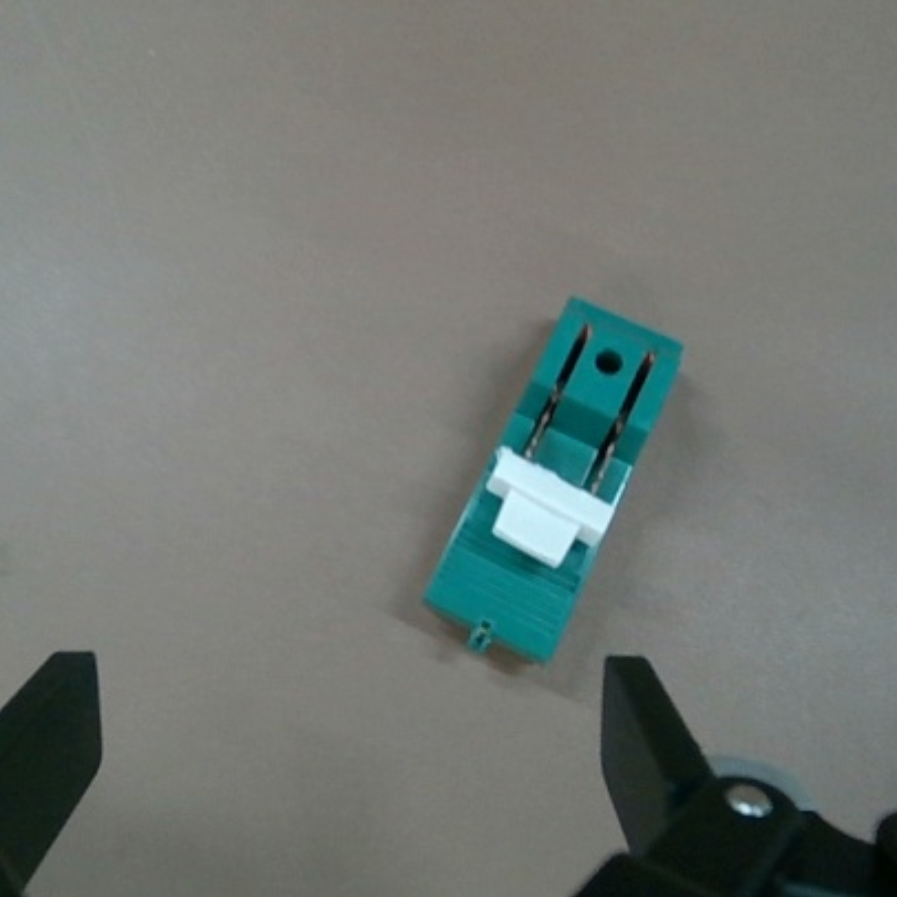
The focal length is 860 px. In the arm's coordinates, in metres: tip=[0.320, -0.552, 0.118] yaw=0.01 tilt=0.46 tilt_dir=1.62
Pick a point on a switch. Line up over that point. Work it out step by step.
Switch: pixel (555, 504)
Where the gripper would land: (385, 709)
Error right in the picture ≈ 0.055 m
Error up in the picture ≈ 0.056 m
Picture right, in the arm's axes = (cos(yaw), sin(yaw)) = (cos(0.01), sin(0.01)) = (1.000, 0.010)
Picture up, in the arm's axes = (-sin(yaw), cos(yaw)) = (-0.010, 1.000)
Move = error right × picture right + error up × picture up = 0.055 × (1.000, 0.010) + 0.056 × (-0.010, 1.000) = (0.054, 0.057) m
Goal = tip + move = (0.320, -0.552) + (0.054, 0.057) = (0.374, -0.495) m
Length of the move = √(0.054² + 0.057²) = 0.079 m
Lined up before moving (within 0.02 m)? 0.079 ≥ 0.02, so no
